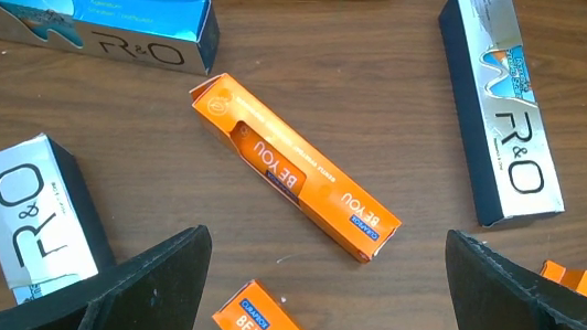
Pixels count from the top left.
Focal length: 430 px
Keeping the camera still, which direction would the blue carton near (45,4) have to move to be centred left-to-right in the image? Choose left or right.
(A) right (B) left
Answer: A
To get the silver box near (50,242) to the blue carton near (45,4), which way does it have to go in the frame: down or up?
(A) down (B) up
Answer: B
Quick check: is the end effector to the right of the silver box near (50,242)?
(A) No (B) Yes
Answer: B
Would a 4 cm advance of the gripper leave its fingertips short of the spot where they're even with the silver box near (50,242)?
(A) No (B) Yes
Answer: B
